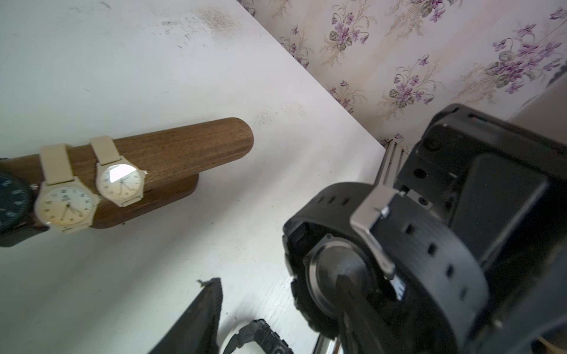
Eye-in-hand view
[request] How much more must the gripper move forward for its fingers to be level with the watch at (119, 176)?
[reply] ~8.7 centimeters
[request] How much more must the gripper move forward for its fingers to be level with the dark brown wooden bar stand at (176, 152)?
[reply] ~13.3 centimeters
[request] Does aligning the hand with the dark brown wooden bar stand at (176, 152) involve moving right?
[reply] nope
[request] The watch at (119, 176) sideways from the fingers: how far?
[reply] left by 13.6 centimeters
